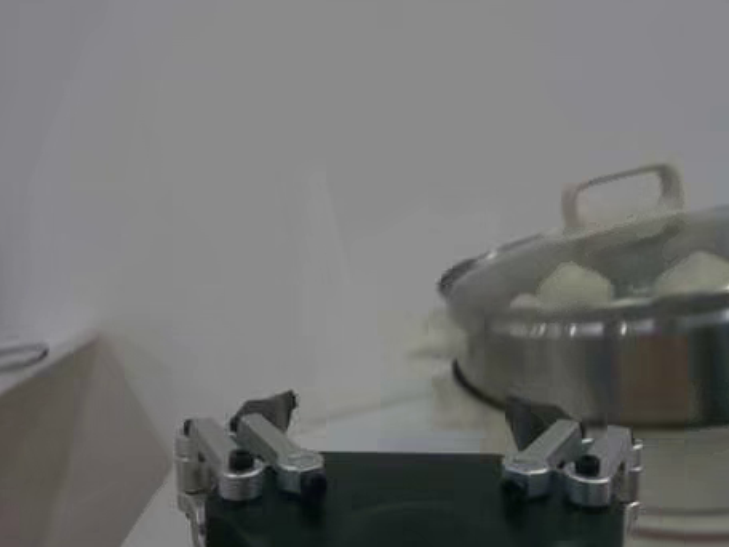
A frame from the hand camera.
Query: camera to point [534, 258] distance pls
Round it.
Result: approx. 0.50 m
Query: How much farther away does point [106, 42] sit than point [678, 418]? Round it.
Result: approx. 0.39 m
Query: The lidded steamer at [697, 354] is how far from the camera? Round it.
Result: approx. 0.26 m
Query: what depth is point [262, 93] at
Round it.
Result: approx. 0.67 m
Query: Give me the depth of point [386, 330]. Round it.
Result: approx. 0.72 m
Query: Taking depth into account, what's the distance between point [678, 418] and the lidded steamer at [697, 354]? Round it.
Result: approx. 0.04 m
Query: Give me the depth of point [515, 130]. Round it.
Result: approx. 0.67 m
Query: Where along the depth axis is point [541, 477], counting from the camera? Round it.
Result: approx. 0.15 m
